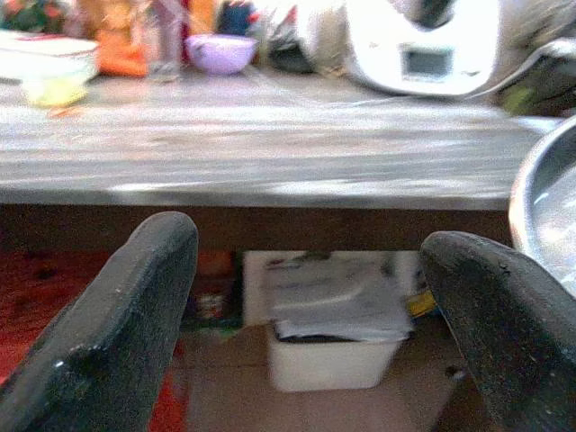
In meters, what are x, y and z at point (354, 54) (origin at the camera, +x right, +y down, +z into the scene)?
(0.122, -0.306, 0.699)

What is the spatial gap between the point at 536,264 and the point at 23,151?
0.410 m

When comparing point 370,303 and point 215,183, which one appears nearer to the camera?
point 215,183

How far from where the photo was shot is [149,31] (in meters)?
0.591

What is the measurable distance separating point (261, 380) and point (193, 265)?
931 mm

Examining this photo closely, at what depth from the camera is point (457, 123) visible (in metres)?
0.505

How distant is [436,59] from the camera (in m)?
0.654

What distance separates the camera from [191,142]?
39.0 cm

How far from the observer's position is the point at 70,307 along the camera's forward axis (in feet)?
0.204

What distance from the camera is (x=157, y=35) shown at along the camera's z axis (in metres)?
0.603

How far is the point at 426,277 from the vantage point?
4.08 inches

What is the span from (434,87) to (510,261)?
0.654m

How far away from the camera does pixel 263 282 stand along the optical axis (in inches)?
34.53

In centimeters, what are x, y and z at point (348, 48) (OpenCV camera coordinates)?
(11.6, -33.0, 72.5)

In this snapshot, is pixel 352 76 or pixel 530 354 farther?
pixel 352 76

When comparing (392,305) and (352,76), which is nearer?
(352,76)

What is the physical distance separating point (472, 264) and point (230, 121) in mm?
407

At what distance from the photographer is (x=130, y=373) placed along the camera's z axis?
0.063 meters

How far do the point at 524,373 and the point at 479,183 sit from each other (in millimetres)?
313

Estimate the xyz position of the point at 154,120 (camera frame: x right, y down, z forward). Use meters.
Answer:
(-0.164, -0.114, 0.442)

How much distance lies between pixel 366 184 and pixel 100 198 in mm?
222

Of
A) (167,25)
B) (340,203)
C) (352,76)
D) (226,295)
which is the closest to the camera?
(340,203)

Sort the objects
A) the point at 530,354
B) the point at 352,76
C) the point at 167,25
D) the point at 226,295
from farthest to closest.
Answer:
the point at 226,295
the point at 352,76
the point at 167,25
the point at 530,354
